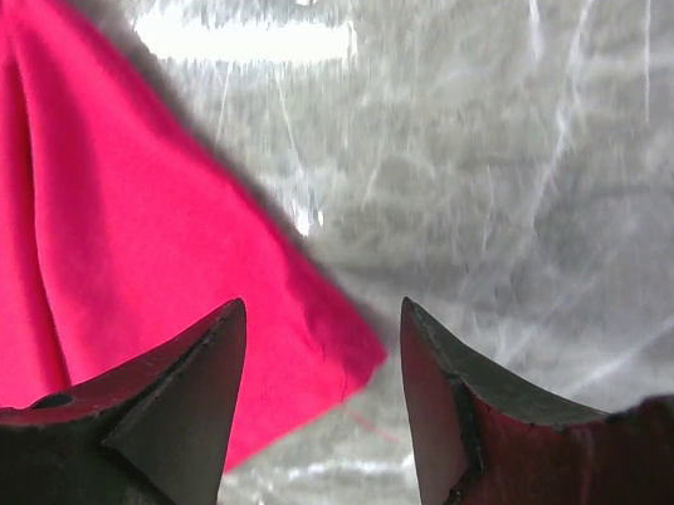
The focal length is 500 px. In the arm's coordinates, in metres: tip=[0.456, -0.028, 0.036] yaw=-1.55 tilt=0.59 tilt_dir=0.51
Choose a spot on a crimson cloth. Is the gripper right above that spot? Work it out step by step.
Crimson cloth: at (89, 231)
Where the gripper would land: (343, 283)
Error right in the picture ≈ -0.101 m
Error up in the picture ≈ 0.010 m
Picture right, in the arm's axes = (cos(yaw), sin(yaw)) = (cos(-1.55), sin(-1.55)) = (0.021, -1.000)
Picture up, in the arm's axes = (-sin(yaw), cos(yaw)) = (1.000, 0.021)
Move = error right · picture right + error up · picture up = -0.101 · (0.021, -1.000) + 0.010 · (1.000, 0.021) = (0.008, 0.101) m
Target = tip + move = (0.456, -0.028) + (0.008, 0.101) = (0.464, 0.073) m
Distance to move = √(0.008² + 0.101²) = 0.101 m
Lined up (within 0.02 m)? 0.101 ≥ 0.02, so no
